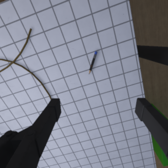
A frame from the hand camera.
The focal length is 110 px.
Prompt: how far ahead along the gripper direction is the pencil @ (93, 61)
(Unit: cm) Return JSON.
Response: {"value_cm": 27.2}

